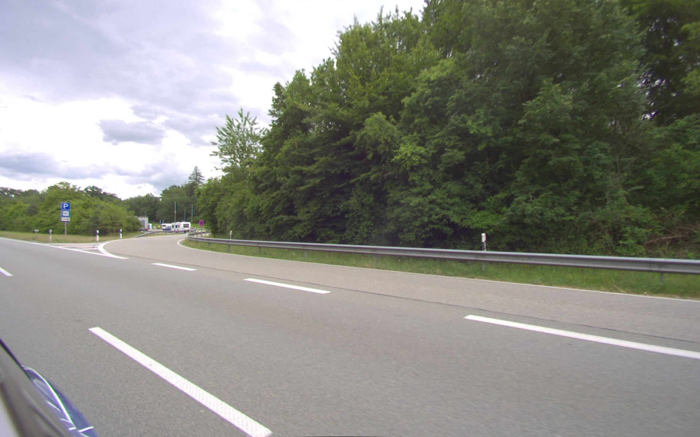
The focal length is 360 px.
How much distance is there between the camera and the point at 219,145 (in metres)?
32.8

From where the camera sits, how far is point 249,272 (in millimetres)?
11188

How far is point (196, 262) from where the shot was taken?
14535 millimetres

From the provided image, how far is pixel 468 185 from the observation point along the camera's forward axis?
1457 cm

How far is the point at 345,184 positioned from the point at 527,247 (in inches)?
362

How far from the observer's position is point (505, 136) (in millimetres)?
13224

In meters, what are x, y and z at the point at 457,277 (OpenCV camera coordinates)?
(3.29, 1.71, 10.58)

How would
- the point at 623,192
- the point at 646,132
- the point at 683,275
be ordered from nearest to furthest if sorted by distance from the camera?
the point at 683,275, the point at 623,192, the point at 646,132

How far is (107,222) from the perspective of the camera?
54.5 m

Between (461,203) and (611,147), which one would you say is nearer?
(611,147)

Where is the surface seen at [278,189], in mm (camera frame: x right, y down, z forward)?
(-4376, -1821, 24207)

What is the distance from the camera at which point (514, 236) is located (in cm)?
1320

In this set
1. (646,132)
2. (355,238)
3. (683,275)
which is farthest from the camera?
(355,238)

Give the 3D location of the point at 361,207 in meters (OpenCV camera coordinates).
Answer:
(0.78, -0.44, 17.01)

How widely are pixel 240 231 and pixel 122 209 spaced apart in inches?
1663

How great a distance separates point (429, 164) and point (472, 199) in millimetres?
2128

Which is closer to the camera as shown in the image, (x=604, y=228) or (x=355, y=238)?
(x=604, y=228)

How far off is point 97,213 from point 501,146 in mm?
60918

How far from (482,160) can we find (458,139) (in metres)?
1.78

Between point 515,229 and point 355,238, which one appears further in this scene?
point 355,238

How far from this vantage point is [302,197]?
19392 mm

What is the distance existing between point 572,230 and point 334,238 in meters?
11.0

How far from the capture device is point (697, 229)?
10.9m
